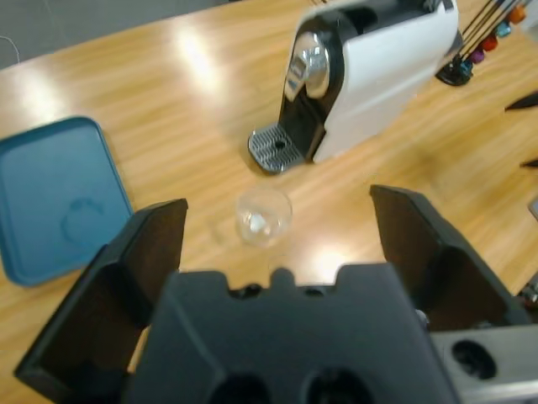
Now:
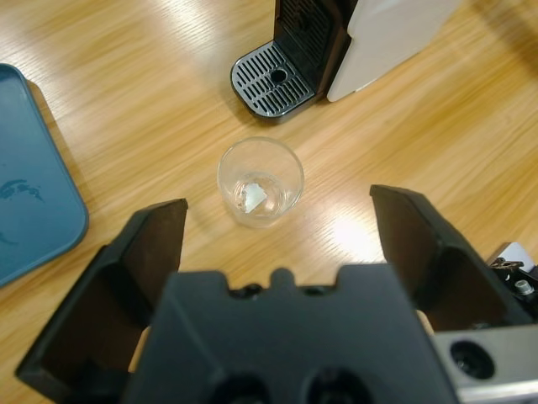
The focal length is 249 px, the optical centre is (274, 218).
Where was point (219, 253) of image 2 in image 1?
[228, 263]
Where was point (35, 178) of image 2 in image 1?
[101, 197]
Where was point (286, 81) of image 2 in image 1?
[285, 148]
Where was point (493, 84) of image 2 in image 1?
[435, 158]
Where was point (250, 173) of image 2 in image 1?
[255, 207]
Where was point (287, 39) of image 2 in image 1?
[288, 122]
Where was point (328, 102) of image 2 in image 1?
[313, 163]
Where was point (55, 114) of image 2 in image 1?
[120, 155]
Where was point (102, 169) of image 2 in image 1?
[150, 196]
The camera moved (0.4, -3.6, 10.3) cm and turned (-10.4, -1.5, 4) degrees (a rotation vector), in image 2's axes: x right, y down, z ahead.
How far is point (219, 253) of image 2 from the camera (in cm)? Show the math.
In image 1: (228, 263)
Lens distortion: small
With the camera's turn undone = (228, 263) rotated by (10.4, 1.5, -4) degrees = (237, 220)
Parallax in y = 220 - 253 = -33 px
Pixels from centre = 220 - 218 = 2 px
Depth = (focal length * move down - pixels from centre * move ahead) / parallax = (249 * (-3.6) - 2 * 10.3) / (-33) = (-896.4 - 20.6) / (-33) = -917 / (-33) = 27.8 cm
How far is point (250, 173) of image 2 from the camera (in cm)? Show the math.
In image 1: (255, 207)
Lens distortion: small
With the camera's turn undone = (255, 207) rotated by (10.4, 1.5, -4) degrees = (259, 162)
Parallax in y = 162 - 173 = -11 px
Pixels from centre = 162 - 218 = -56 px
Depth = (focal length * move down - pixels from centre * move ahead) / parallax = (249 * (-3.6) - (-56) * 10.3) / (-11) = (-896.4 - (-576.8)) / (-11) = -319.6 / (-11) = 29.1 cm
